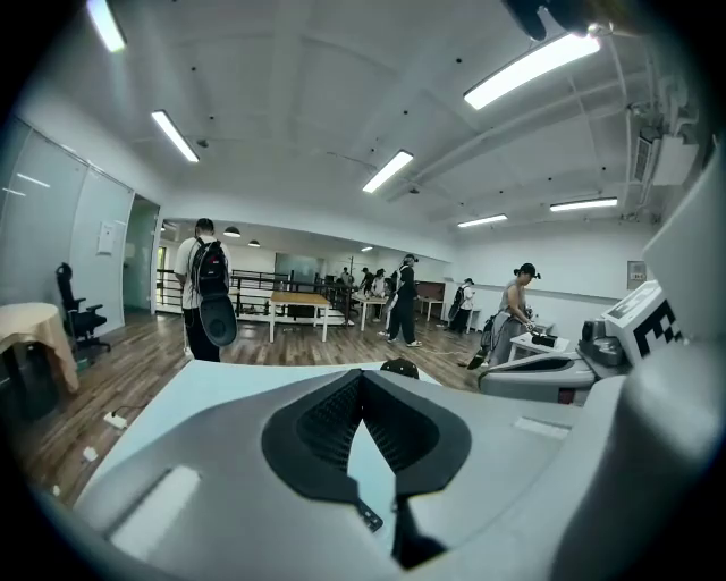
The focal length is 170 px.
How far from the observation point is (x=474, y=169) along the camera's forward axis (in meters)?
2.500

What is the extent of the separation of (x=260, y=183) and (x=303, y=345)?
3594 mm

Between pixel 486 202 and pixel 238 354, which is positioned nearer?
pixel 238 354

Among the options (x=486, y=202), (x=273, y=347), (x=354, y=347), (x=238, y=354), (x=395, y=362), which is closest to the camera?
(x=395, y=362)

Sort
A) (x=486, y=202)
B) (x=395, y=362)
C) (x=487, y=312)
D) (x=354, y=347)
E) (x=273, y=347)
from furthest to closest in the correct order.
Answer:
(x=487, y=312) → (x=486, y=202) → (x=354, y=347) → (x=273, y=347) → (x=395, y=362)

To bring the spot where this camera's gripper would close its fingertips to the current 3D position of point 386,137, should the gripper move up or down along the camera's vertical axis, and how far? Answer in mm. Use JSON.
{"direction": "up", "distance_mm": 2575}

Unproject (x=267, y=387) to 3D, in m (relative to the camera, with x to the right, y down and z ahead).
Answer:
(-0.375, 0.394, 0.571)

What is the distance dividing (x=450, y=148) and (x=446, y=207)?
2.130 m

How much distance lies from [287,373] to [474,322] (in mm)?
5863

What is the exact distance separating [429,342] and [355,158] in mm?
4220

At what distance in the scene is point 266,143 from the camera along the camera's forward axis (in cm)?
246.0

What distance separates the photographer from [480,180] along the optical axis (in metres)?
2.745

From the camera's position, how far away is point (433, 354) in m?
2.975

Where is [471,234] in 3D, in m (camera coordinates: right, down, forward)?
(3.568, -1.758, 4.955)

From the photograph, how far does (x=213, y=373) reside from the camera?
549 millimetres

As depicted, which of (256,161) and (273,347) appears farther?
(256,161)

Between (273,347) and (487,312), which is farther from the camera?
(487,312)

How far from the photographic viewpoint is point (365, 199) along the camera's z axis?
13.835 ft

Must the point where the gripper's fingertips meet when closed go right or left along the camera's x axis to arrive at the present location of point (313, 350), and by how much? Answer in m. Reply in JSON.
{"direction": "left", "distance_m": 0.780}

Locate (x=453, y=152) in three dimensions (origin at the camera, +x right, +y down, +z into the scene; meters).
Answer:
(1.542, -2.304, 2.273)

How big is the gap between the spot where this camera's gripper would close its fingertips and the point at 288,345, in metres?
2.893

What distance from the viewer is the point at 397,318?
337.2 cm

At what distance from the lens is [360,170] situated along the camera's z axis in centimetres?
331.5

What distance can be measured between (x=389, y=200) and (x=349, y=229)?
1.394 metres

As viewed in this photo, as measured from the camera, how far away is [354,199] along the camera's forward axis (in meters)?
4.104

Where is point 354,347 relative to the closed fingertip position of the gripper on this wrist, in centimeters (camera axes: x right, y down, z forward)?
(-14.8, 100.5, 281.7)

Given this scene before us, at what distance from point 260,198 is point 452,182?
13.670ft
